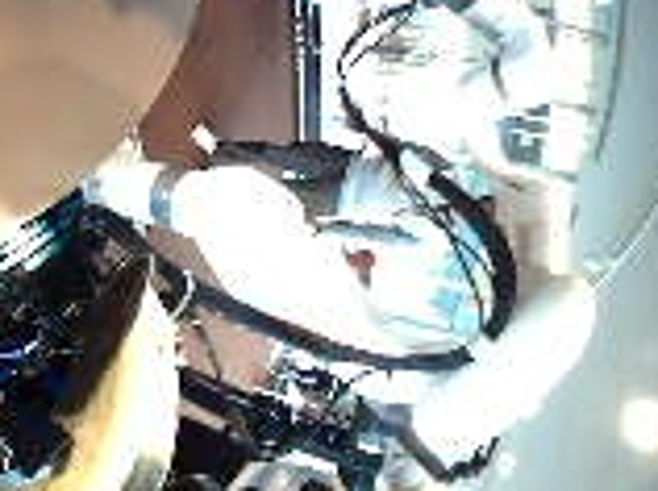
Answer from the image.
**Find the real distance, not the image one, between the point at <256, 14> and the point at <97, 81>.**
87.2 inches or so.

**Estimate how far from the lens the point at <97, 81> is.**
Maybe 10.7 inches.

**Tell me the distance between the camera and the point at <235, 201>.**
Roughly 14.2 inches.

**Compare the depth of the point at <356, 438> and the point at <77, 72>; which is closer to the camera?**
The point at <77, 72>, by the look of it.

**Report the point-to-point distance between the point at <77, 72> and the point at <356, 438>.**
I get 31.2 inches.

**What distance is the point at <43, 164> from the camera at?**
9.4 inches or so.

**Camera-to-point at <256, 14> range?**
Somewhere near 74.6 inches.

